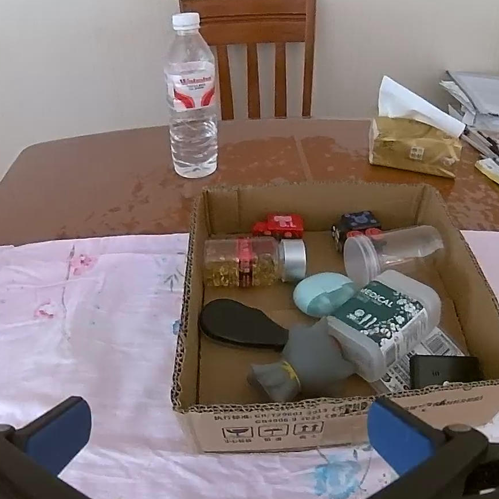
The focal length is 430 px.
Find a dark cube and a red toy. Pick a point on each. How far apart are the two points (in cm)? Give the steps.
Dark cube: at (356, 223), depth ≈ 41.7 cm
Red toy: at (278, 225), depth ≈ 41.9 cm
Offset in the image plane ≈ 8.0 cm
Depth offset = 41.9 − 41.7 = 0.2 cm
Total distance = √(offset in the image plane² + depth offset²) = √(8.0² + 0.2²) = 8.0 cm
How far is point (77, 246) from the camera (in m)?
0.467
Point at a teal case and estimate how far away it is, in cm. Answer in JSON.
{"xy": [323, 291], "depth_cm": 35.7}
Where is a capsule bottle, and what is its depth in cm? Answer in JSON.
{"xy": [251, 262], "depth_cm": 37.0}
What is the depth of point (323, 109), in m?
1.287
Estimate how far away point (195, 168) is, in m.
0.551
